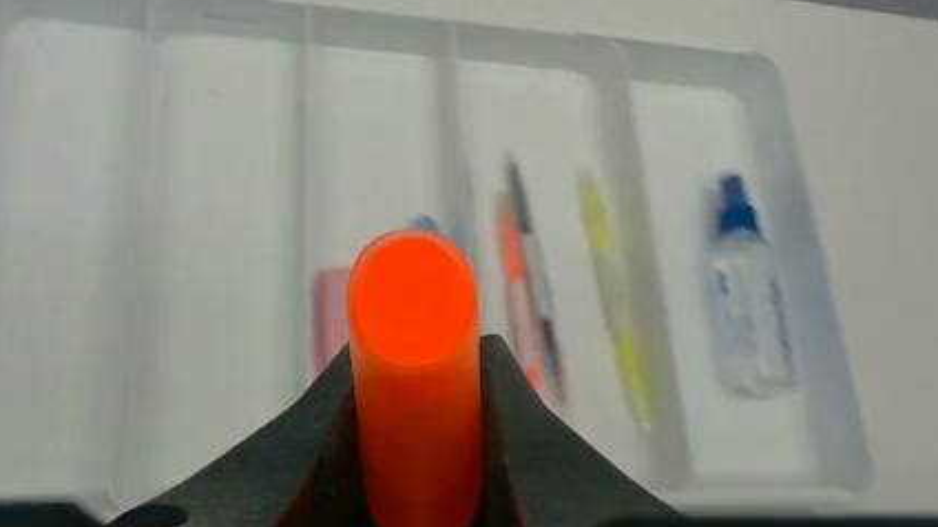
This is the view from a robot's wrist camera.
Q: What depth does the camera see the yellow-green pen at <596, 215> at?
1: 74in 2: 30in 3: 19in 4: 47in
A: 3
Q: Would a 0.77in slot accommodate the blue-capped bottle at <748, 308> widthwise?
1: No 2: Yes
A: 1
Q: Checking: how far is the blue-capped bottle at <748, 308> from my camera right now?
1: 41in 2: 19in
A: 2
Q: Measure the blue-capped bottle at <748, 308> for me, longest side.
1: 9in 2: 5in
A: 2
